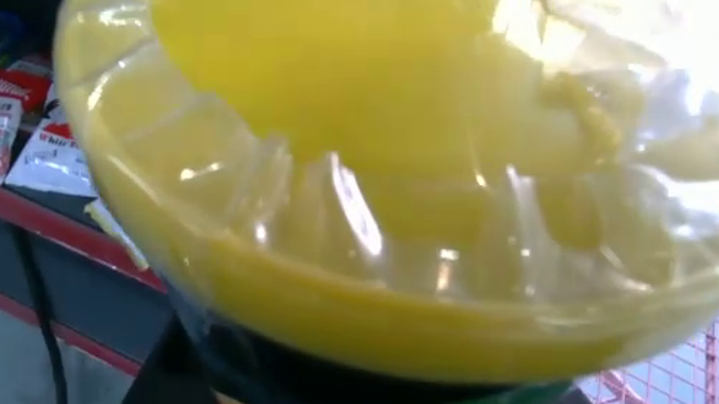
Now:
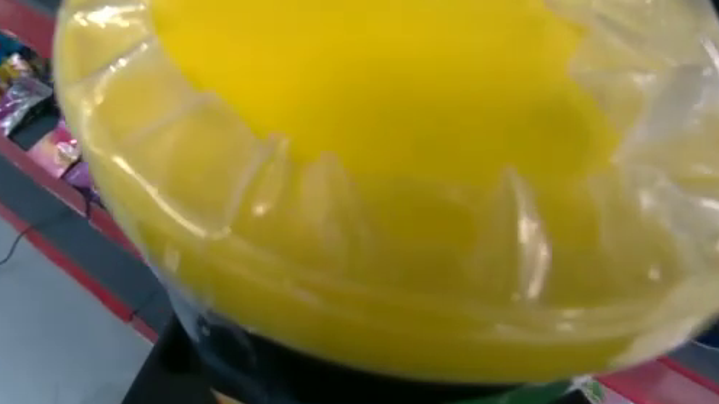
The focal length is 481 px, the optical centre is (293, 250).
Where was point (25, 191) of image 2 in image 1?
out of view
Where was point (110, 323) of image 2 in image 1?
out of view
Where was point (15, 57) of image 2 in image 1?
out of view
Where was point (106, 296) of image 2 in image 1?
out of view
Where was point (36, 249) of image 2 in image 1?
out of view
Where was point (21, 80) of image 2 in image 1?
out of view
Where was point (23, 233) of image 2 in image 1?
out of view
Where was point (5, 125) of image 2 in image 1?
out of view
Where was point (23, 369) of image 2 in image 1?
out of view
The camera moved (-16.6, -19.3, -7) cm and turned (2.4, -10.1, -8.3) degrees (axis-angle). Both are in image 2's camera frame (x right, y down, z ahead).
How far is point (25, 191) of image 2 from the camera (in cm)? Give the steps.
Match in image 1: out of view, so can't triangulate
Estimated depth ~ 143.1 cm
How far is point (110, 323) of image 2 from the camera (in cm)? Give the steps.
Match in image 1: out of view, so can't triangulate
Estimated depth ~ 127.1 cm
